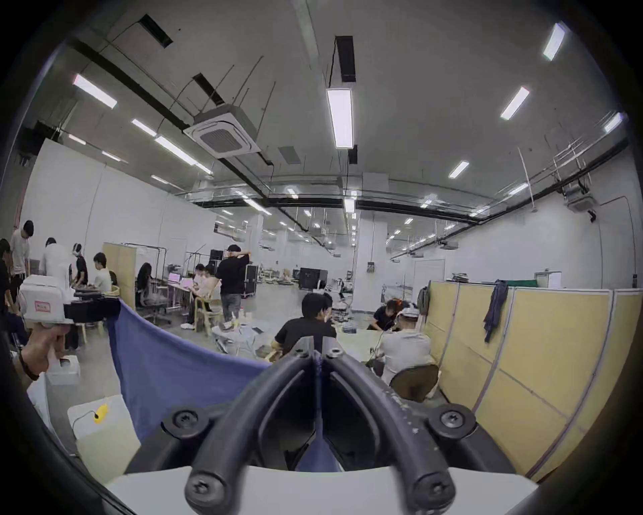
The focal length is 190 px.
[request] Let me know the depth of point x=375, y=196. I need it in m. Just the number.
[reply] 6.40
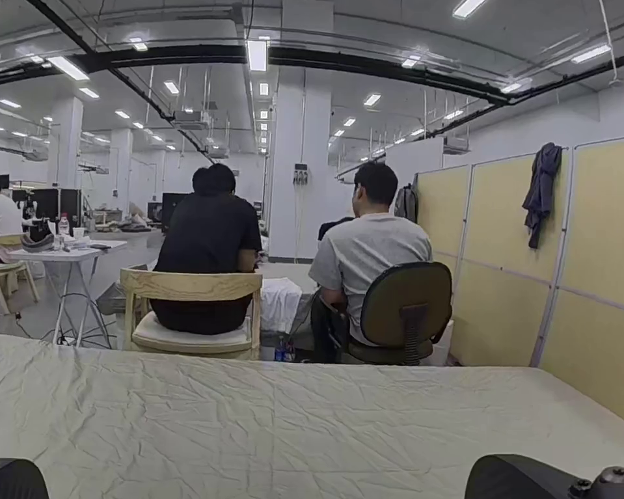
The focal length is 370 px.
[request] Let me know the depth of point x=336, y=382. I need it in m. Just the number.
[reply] 0.96
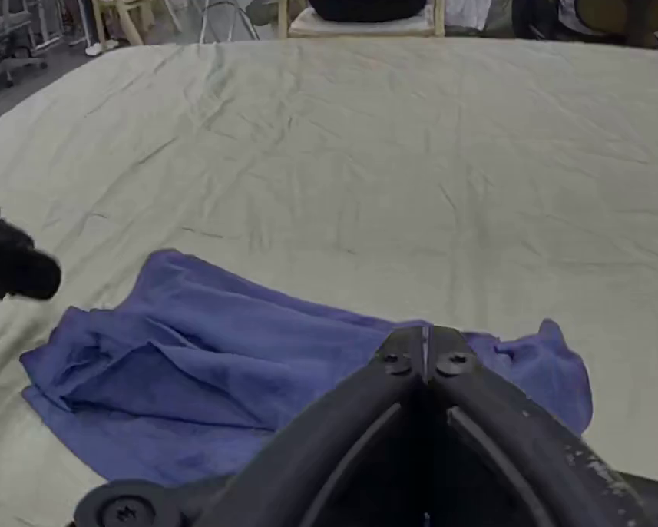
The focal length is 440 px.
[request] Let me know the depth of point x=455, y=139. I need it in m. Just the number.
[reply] 0.54
